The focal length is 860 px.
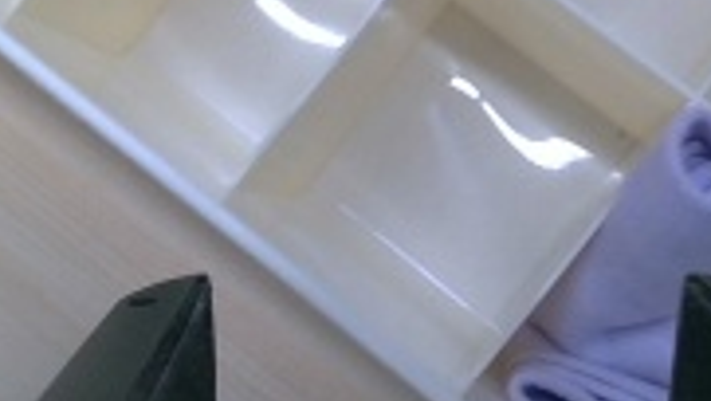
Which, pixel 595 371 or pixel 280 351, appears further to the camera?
pixel 280 351

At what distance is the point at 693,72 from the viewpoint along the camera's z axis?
19.8 cm

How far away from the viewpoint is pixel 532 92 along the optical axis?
0.669 ft

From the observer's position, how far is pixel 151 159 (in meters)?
0.136

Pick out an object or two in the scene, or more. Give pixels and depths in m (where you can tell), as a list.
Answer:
- folded lilac cloth (646, 261): 0.148 m
- box (386, 343)

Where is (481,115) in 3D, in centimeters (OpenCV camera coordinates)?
(3.0, -2.0, 20.5)

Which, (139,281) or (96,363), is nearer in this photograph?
(96,363)

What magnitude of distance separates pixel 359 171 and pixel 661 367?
0.085m

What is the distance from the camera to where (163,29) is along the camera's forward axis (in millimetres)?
220

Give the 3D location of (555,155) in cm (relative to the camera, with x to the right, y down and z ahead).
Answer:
(4.7, -1.0, 20.2)

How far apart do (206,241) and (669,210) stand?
0.376ft

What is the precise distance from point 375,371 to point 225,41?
0.294 feet

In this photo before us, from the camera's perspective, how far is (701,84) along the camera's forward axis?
197 mm

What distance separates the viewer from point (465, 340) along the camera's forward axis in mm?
198

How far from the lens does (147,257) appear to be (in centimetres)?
21.5

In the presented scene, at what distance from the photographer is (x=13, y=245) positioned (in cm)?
22.2

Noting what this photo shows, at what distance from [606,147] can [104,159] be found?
0.124m
